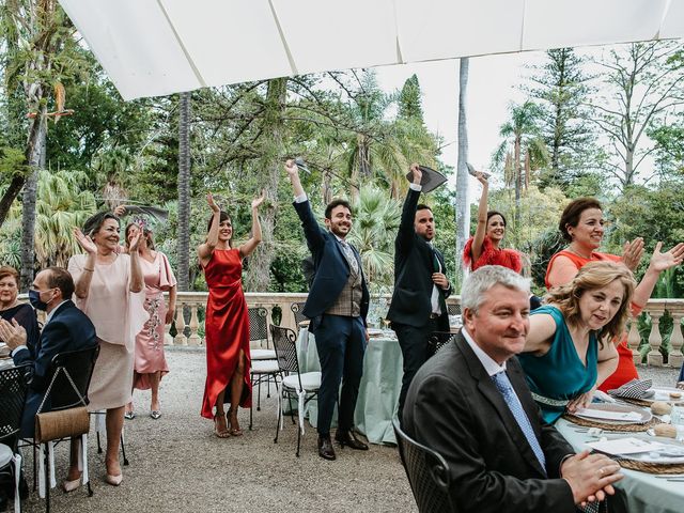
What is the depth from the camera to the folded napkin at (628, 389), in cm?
277.9
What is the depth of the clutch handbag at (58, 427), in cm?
344.9
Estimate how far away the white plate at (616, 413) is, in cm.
238.3
